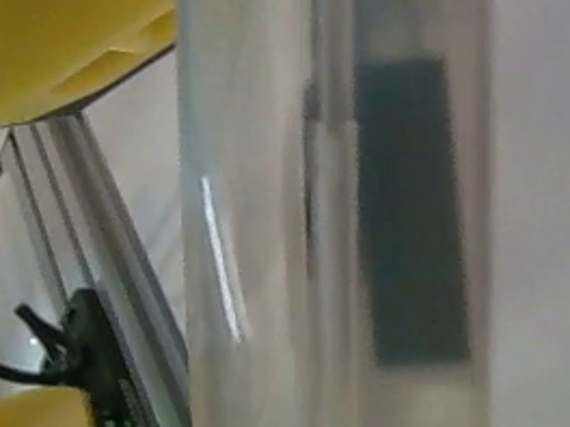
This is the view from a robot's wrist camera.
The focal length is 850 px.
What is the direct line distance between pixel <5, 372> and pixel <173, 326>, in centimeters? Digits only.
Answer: 8.3
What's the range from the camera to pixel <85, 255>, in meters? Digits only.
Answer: 0.510
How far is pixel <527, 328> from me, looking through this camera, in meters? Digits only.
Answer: 0.245
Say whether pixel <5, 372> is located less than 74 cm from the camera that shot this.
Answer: Yep.
